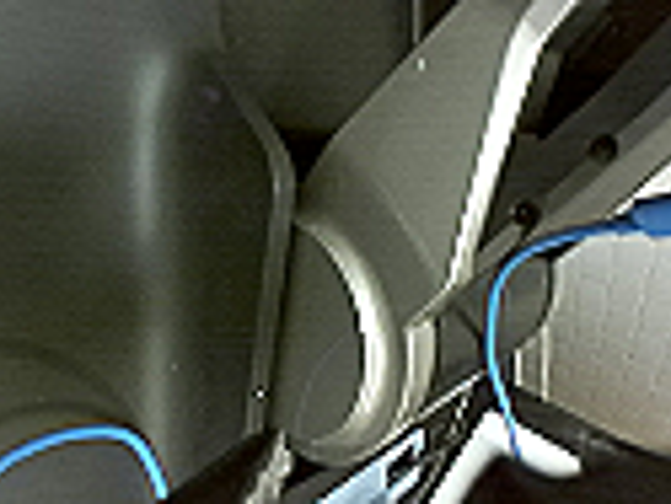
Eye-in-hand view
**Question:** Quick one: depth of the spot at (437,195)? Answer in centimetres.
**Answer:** 17.2

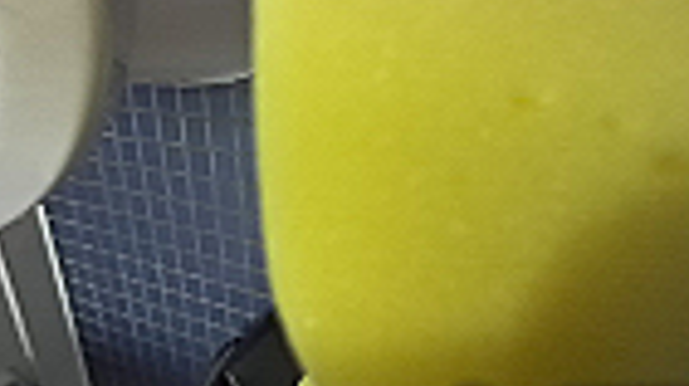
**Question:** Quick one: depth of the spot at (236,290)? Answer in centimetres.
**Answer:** 79.1

